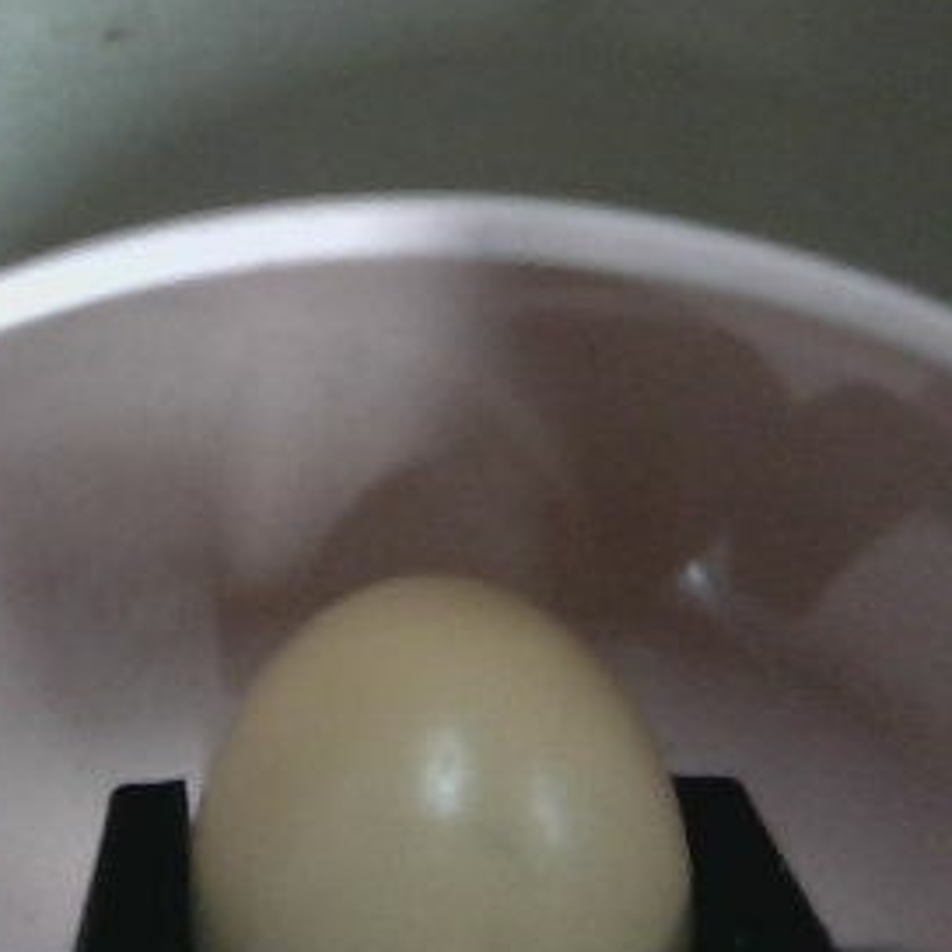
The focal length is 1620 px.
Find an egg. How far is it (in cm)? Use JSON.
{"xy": [439, 834], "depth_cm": 13.7}
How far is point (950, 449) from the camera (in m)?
0.120
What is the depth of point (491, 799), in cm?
13.8
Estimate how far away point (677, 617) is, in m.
0.167
